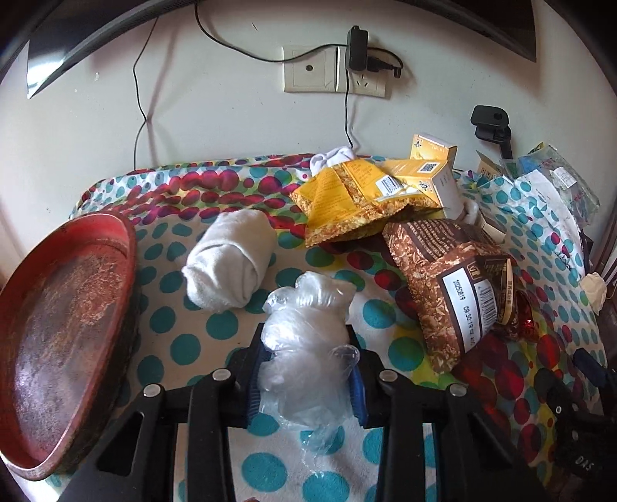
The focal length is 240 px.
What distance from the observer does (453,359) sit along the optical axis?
0.342ft

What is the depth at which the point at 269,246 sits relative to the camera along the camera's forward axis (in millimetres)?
171

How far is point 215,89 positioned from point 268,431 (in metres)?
0.442

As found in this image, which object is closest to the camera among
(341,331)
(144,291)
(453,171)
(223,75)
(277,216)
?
(341,331)

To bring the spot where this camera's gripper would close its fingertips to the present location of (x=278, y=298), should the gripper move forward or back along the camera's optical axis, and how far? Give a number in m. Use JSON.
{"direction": "back", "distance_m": 0.021}

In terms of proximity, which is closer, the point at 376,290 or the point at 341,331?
the point at 341,331

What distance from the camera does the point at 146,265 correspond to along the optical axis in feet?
0.645

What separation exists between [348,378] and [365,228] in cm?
12.3

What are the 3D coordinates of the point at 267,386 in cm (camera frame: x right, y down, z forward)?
(-1.4, 4.4, 7.9)

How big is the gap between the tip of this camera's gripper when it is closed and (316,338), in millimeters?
40

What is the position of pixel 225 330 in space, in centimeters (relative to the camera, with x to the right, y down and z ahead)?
(-5.5, 4.4, 15.3)

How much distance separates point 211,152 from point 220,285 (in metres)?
0.342

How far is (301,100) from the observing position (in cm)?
31.9

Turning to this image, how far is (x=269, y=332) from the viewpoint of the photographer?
9.7 cm

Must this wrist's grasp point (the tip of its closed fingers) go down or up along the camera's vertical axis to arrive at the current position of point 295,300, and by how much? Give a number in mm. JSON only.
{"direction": "up", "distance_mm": 19}

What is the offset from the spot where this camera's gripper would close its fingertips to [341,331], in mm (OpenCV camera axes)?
(16, -7, -31)

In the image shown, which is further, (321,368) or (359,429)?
(359,429)

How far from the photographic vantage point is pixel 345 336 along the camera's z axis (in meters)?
0.099

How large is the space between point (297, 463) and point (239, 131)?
43.7cm

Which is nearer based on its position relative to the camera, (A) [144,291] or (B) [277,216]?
(A) [144,291]

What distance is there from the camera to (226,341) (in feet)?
0.484

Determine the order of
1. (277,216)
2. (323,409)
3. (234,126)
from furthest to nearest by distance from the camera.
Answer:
(234,126), (277,216), (323,409)

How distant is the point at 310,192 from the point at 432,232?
0.134 meters

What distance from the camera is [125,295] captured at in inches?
4.88

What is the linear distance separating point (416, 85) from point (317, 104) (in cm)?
18.3

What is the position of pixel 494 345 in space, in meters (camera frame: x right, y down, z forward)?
(0.149, 0.062, 0.135)

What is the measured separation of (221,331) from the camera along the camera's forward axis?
15.3cm
